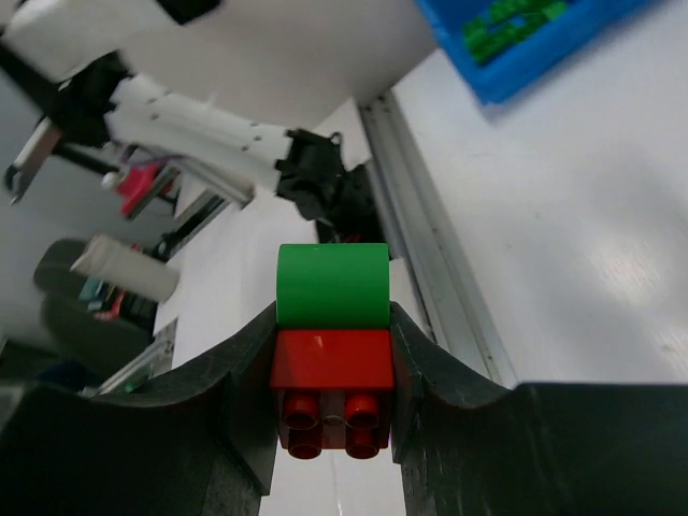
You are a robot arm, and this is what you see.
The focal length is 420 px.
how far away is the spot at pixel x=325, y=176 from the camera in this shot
From the look of it, the spot at pixel x=325, y=176 is 493 mm from the camera.
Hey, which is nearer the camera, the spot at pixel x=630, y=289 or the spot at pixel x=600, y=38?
Between the spot at pixel x=630, y=289 and the spot at pixel x=600, y=38, the one that comes first in depth is the spot at pixel x=630, y=289.
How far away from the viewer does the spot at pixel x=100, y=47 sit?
The spot at pixel x=100, y=47 sits 369 mm from the camera.
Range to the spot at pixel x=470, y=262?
Seen from the camera, the spot at pixel x=470, y=262 lies at a depth of 446 mm.
